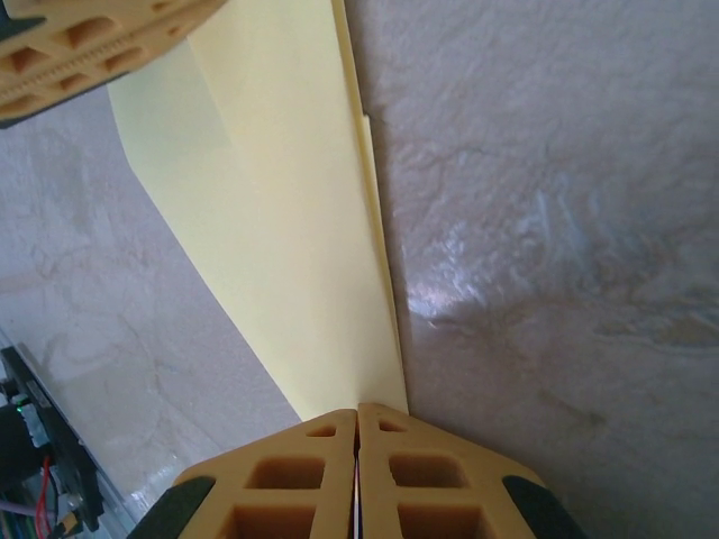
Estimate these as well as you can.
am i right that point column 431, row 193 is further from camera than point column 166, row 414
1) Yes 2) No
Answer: 2) No
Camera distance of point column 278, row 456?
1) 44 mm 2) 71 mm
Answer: 2) 71 mm
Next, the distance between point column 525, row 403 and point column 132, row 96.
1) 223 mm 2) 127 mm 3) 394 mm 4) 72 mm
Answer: 2) 127 mm
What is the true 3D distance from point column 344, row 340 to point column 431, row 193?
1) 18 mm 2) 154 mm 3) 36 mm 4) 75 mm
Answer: 3) 36 mm
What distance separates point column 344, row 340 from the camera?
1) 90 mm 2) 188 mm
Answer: 1) 90 mm
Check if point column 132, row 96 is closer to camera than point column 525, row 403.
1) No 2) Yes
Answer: 1) No
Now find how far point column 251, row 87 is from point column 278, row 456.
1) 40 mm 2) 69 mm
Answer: 2) 69 mm
